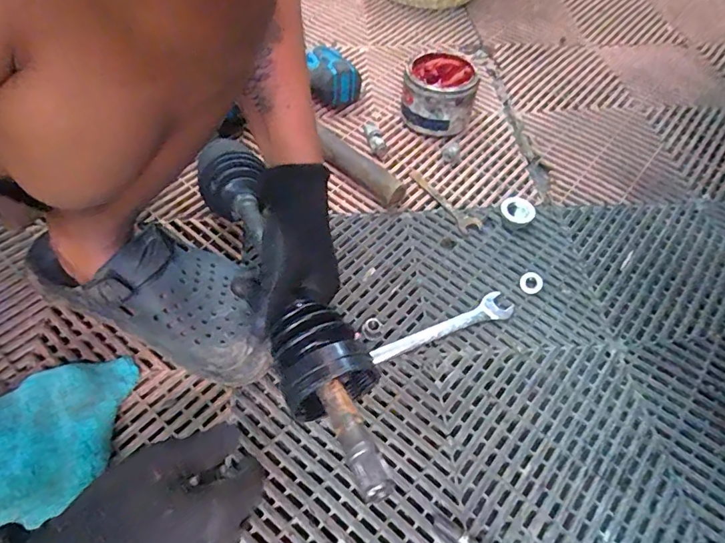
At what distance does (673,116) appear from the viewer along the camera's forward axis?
736mm

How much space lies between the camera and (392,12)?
0.92 m

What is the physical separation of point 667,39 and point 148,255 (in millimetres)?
1020

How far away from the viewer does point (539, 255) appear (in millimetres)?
582

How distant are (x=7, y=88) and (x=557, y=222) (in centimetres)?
57.2

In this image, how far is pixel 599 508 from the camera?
426 millimetres

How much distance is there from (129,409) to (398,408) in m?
0.26

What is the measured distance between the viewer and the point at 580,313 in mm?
539

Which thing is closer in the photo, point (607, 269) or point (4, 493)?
point (4, 493)

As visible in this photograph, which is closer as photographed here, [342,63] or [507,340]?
[507,340]

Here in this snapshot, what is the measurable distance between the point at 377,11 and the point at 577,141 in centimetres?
48.3

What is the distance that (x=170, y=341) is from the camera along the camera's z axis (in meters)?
0.45

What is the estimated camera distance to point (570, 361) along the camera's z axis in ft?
1.66

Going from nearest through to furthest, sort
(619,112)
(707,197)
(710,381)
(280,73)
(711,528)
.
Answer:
(280,73) → (711,528) → (710,381) → (707,197) → (619,112)

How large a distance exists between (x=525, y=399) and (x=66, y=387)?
43.5cm

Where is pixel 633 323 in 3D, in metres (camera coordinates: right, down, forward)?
(0.301, 0.058, 0.536)

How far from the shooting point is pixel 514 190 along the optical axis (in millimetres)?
655

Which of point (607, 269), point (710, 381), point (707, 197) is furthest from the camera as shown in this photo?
point (707, 197)

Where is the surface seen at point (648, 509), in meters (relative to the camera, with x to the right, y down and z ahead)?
(0.252, 0.209, 0.426)

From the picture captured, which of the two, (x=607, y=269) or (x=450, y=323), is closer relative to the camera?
(x=450, y=323)

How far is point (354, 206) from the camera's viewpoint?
2.034 ft

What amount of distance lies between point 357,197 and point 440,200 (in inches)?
4.20

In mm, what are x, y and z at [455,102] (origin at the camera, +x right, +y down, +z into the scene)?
(126, -230, 656)
